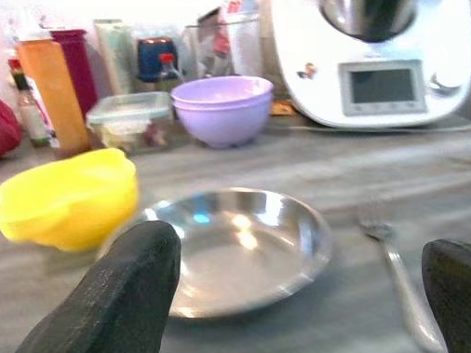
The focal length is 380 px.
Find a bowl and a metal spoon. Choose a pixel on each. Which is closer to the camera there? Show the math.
Bowl: at (222, 110), depth ≈ 48.6 cm
Metal spoon: at (420, 320), depth ≈ 24.1 cm
Depths: 24.1 < 48.6
Closer: metal spoon
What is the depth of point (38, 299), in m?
0.280
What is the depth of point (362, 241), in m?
0.318
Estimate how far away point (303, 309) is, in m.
0.254
